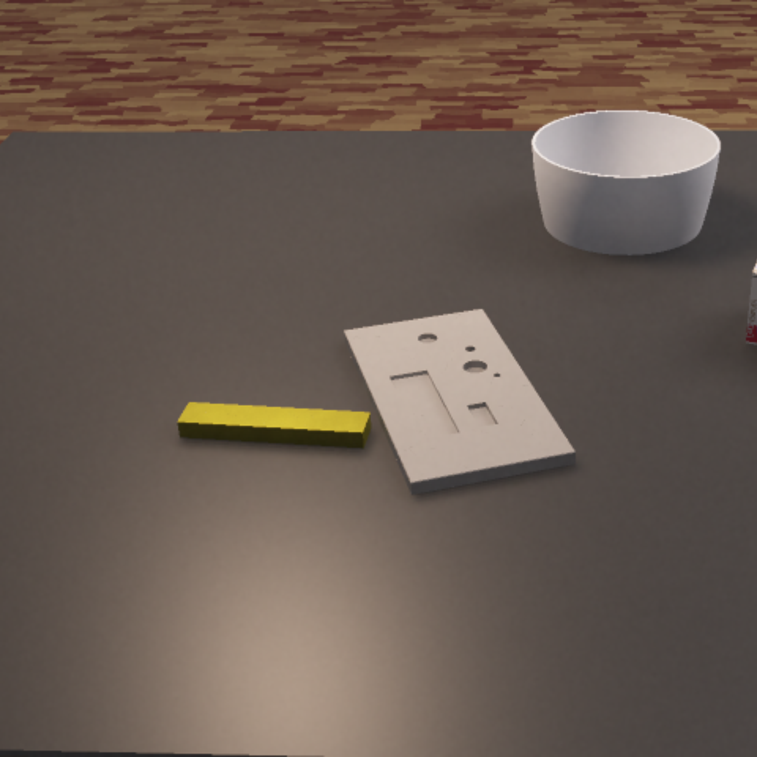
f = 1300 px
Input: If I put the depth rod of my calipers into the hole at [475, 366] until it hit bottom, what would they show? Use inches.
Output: ~0.2 inches.
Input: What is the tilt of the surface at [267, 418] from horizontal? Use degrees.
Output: ~1 degree.
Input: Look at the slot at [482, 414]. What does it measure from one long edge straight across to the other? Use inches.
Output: ~0.5 inches.
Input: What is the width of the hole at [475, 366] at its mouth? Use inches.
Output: ~0.7 inches.
